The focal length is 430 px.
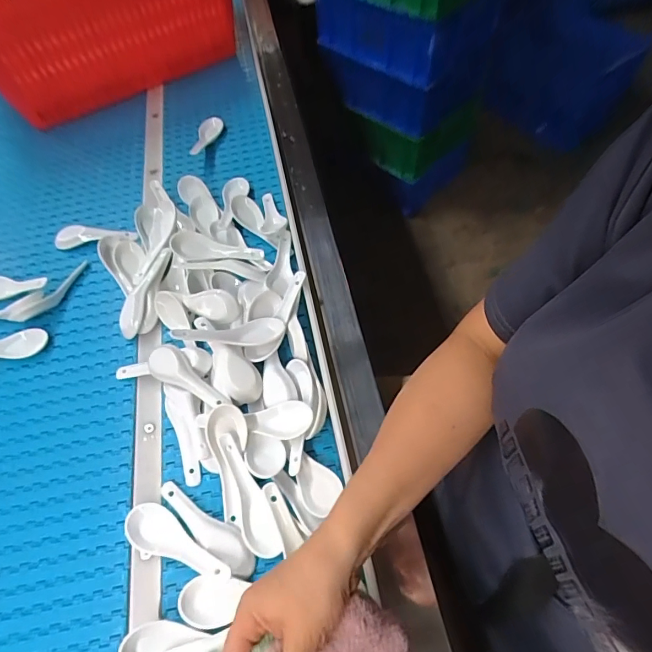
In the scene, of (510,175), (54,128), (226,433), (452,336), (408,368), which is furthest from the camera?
(510,175)

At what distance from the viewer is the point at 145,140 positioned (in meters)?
0.78

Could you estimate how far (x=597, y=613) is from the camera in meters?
0.23

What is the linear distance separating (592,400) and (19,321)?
0.63 metres

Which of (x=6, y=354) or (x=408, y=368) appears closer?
(x=6, y=354)

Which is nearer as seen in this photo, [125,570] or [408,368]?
[125,570]

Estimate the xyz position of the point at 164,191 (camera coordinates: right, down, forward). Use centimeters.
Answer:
(-24.9, -20.7, 66.8)

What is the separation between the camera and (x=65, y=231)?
64.1cm

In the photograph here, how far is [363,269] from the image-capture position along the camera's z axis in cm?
152.6

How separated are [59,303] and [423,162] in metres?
1.39

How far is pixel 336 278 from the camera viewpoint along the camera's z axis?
57.3cm

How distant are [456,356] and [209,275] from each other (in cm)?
34.1

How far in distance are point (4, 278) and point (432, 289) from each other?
4.335ft

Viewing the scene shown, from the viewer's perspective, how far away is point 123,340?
0.56 m

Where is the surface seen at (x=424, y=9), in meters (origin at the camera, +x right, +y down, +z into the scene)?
(0.273, -0.882, 1.228)

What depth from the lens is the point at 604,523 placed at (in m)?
0.23

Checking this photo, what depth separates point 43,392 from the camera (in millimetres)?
524

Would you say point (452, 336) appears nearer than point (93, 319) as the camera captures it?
Yes

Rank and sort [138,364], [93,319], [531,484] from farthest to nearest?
1. [93,319]
2. [138,364]
3. [531,484]

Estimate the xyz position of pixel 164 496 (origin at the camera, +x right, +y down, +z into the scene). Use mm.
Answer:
(-166, 177, 443)

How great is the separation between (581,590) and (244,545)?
11.05 inches

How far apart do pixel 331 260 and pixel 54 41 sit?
0.61 m

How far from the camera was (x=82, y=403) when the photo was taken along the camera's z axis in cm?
51.3
